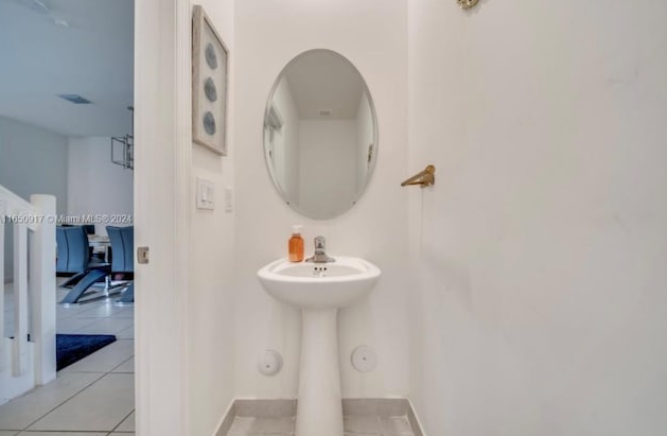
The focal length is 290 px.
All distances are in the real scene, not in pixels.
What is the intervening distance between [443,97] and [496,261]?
60 cm

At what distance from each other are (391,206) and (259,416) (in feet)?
3.98

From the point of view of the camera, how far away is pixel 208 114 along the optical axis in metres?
1.12

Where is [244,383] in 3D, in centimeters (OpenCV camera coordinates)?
(-44, 82, 142)

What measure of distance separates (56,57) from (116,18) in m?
1.16

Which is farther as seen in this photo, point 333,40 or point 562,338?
point 333,40

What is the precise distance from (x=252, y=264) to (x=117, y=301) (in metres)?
2.89

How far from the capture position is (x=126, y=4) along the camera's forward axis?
6.87 ft

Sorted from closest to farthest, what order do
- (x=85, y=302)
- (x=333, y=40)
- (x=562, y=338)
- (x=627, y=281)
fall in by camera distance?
(x=627, y=281) < (x=562, y=338) < (x=333, y=40) < (x=85, y=302)

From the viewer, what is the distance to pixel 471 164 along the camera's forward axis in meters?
0.80

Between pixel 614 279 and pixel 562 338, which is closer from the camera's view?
pixel 614 279

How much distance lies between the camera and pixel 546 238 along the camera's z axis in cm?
52

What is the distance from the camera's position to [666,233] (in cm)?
34

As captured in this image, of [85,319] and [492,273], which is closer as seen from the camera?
[492,273]

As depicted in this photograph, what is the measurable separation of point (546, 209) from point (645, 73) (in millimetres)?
233

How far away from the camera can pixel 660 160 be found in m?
0.34

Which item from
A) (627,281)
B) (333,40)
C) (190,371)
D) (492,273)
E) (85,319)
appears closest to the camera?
(627,281)

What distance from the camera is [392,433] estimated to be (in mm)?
1298

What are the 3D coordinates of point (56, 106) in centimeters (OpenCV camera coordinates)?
(-387, -156, 403)

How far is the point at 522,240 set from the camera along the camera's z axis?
0.59 meters

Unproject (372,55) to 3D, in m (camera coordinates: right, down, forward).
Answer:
(0.20, -0.81, 1.44)

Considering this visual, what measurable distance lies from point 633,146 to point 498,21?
0.47m

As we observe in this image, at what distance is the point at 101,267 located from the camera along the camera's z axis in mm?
3449
